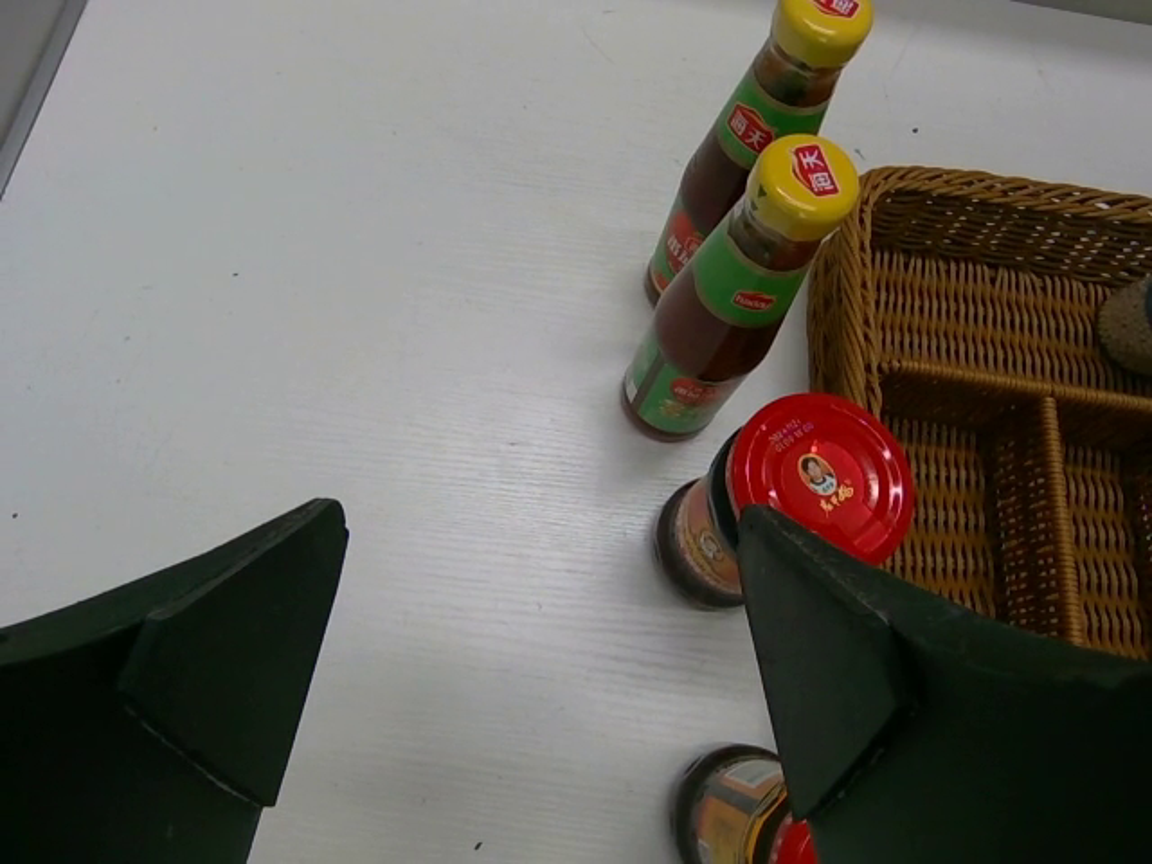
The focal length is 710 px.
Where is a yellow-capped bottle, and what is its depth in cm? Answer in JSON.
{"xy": [722, 310], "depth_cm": 26.6}
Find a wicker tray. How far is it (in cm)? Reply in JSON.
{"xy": [962, 287], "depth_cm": 42.8}
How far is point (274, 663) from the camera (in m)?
0.116
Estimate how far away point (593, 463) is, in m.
0.376
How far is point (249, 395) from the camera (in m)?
0.370
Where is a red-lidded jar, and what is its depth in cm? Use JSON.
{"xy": [814, 458], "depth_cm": 24.5}
